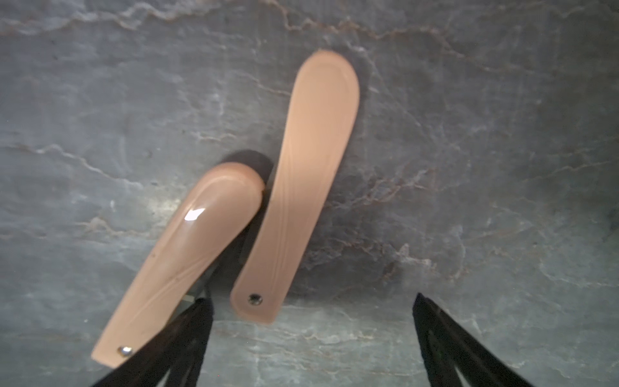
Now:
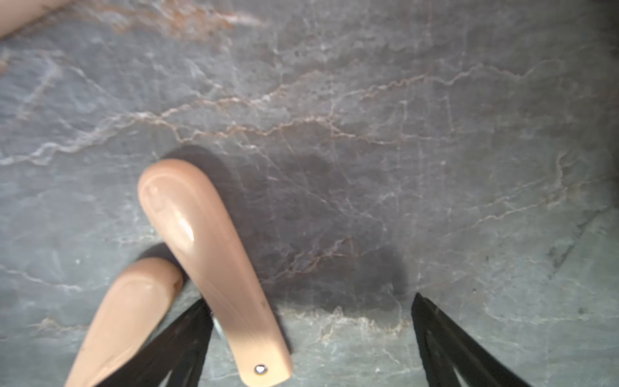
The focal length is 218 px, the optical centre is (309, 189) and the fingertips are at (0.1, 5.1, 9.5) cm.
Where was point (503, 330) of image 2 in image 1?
[551, 289]
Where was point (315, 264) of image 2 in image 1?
[393, 194]
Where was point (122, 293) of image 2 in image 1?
[207, 194]
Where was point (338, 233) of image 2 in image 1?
[424, 163]
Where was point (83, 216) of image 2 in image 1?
[163, 100]
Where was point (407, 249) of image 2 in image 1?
[484, 190]
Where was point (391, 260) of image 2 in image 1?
[467, 200]
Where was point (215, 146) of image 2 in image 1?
[322, 42]
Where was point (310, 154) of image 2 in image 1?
[416, 69]
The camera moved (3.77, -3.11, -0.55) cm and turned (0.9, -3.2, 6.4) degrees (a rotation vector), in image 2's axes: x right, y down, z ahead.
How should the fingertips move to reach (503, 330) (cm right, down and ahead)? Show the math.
Match in image 1: (551, 289)
Lens distortion: small
Without the rotation = (551, 289) rotated by (-0.9, 3.2, -6.4) degrees = (593, 270)
Parallax in x = 593 - 503 = 90 px
Pixels from centre = 593 - 309 = 284 px
Depth = (focal length · move right - pixels from centre · move ahead) / parallax = (218 · 3.77 - 284 · (-0.55)) / 90 = (821.86 - (-156.2)) / 90 = 978.06 / 90 = 10.9 cm
Right of the camera ≈ 9.8 cm
Down from the camera ≈ 6.6 cm
Offset = (right, down, depth) - fingertips = (9.8, 6.6, 10.9) - (0.1, 5.1, 9.5) = (9.7, 1.5, 1.4) cm
Would closing now pinch that exact spot? no
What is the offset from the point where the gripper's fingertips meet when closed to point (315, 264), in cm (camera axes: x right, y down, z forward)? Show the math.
Match in image 1: (393, 194)
Lens distortion: small
Without the rotation = (393, 194) rotated by (-0.9, 3.2, -6.4) degrees = (408, 187)
Parallax in x = 408 - 315 = 93 px
Pixels from centre = 408 - 309 = 99 px
Depth = (focal length · move right - pixels from centre · move ahead) / parallax = (218 · 3.77 - 99 · (-0.55)) / 93 = (821.86 - (-54.45)) / 93 = 876.31 / 93 = 9.4 cm
Right of the camera ≈ 0.2 cm
Down from the camera ≈ 3.0 cm
Offset = (right, down, depth) - fingertips = (0.2, 3.0, 9.4) - (0.1, 5.1, 9.5) = (0.1, -2.1, -0.1) cm
Would closing now pinch that exact spot? no
